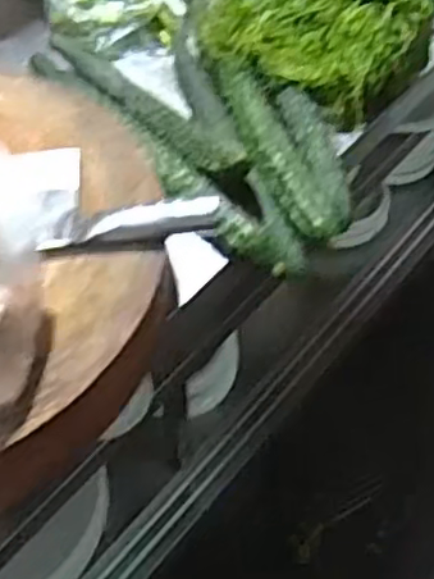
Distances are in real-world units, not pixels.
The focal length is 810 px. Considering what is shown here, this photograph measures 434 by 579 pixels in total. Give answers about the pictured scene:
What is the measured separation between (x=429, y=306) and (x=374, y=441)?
12.76 inches

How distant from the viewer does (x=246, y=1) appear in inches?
34.90

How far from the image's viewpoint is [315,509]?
4.723 feet

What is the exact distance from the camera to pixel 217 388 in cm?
128.8

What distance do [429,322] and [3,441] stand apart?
1.224 metres

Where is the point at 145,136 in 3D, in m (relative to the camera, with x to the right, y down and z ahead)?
(-0.071, -0.153, 0.803)

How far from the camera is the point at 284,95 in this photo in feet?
2.769

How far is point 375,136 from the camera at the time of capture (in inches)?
34.12

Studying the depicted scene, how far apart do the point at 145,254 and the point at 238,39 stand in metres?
0.324

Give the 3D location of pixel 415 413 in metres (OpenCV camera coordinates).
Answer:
(0.382, 0.237, 1.553)

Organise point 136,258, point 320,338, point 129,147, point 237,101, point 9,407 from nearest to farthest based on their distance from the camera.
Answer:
point 9,407 < point 136,258 < point 129,147 < point 237,101 < point 320,338

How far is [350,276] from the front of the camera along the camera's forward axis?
1507 millimetres

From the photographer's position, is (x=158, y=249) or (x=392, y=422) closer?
(x=158, y=249)

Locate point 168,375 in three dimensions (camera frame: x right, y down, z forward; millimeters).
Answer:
(-61, 109, 1034)

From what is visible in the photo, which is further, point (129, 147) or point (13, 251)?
point (129, 147)

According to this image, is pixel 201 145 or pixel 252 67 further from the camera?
pixel 252 67

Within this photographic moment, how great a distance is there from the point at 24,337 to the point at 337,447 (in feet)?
3.321

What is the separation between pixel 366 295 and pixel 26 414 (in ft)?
3.454

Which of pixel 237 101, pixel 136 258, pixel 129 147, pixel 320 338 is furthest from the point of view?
pixel 320 338

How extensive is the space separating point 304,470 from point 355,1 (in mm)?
861

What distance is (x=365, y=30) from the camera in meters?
0.836

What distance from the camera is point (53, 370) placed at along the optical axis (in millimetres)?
591

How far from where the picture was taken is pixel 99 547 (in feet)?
3.862
